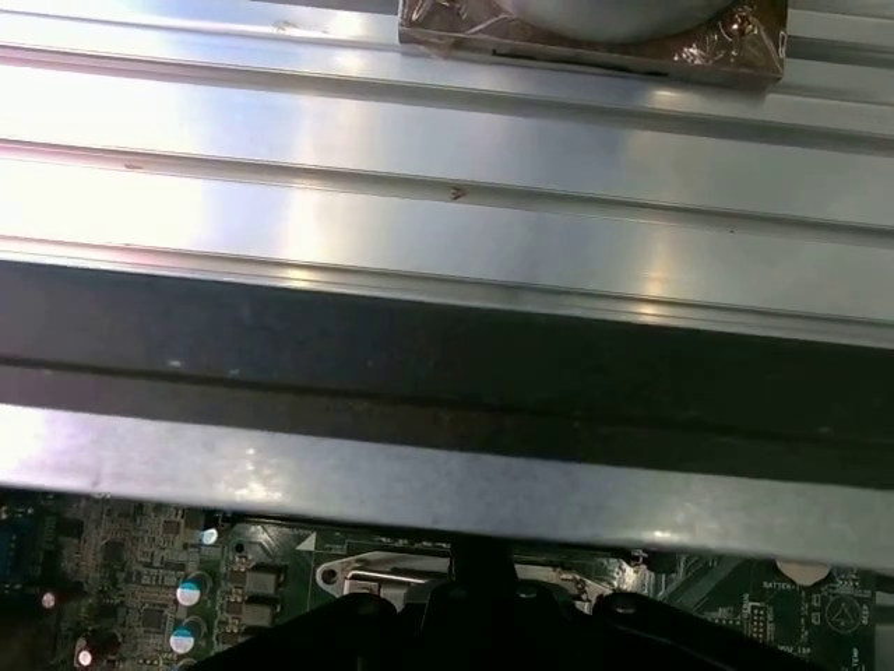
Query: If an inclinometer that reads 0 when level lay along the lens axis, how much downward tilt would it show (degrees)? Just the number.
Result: 86
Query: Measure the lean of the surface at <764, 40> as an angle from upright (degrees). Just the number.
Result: 87
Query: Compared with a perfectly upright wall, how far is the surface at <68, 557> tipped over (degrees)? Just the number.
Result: 88
